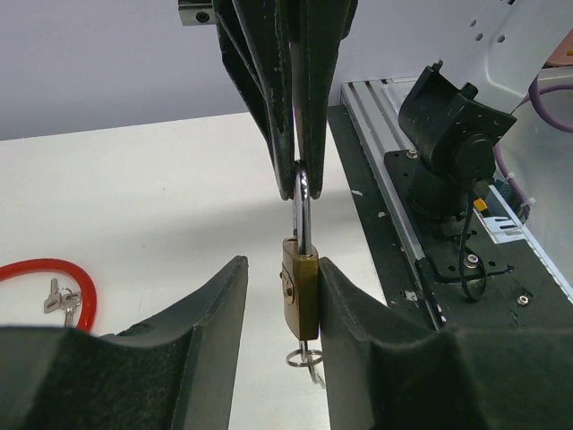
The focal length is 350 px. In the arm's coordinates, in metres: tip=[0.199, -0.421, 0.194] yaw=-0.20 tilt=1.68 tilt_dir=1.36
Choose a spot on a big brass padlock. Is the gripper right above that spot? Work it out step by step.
Big brass padlock: pixel (299, 275)
Spot straight below the gripper: (298, 405)
Offset right in the picture ≈ 0.009 m
Offset up in the picture ≈ -0.020 m, ignoring height (the point only appears above the landing spot because of the viewpoint)
Picture right, in the arm's axes = (cos(yaw), sin(yaw)) = (cos(-0.20), sin(-0.20)) = (0.980, -0.199)
Picture up, in the arm's axes = (-sin(yaw), cos(yaw)) = (0.199, 0.980)
Move = offset right * picture right + offset up * picture up = 0.009 * (0.980, -0.199) + (-0.020) * (0.199, 0.980) = (0.005, -0.021) m
Target = tip + move = (0.199, -0.421) + (0.005, -0.021) = (0.204, -0.442) m
Length of the move = sqrt(0.005^2 + (-0.021)^2) = 0.022 m
Lined up (within 0.02 m)? 0.022 >= 0.02, so no
